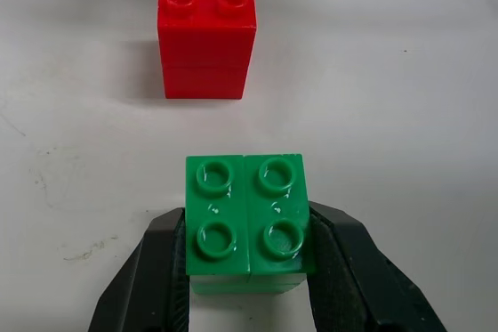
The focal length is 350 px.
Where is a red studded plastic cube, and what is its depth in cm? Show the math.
Position in the image: (205, 39)
Endpoints: (158, 28), (255, 28)
Size in the image = 255 − 158 = 97 px
Actual size ≈ 2.9 cm
Depth = focal length × actual size ÷ size in the image = 350 × 2.9 ÷ 97 = 10.5 cm
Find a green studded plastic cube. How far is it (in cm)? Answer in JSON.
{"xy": [246, 222], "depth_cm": 9.0}
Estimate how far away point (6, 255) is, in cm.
11.3
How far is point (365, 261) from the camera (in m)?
0.070
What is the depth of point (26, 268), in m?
0.112
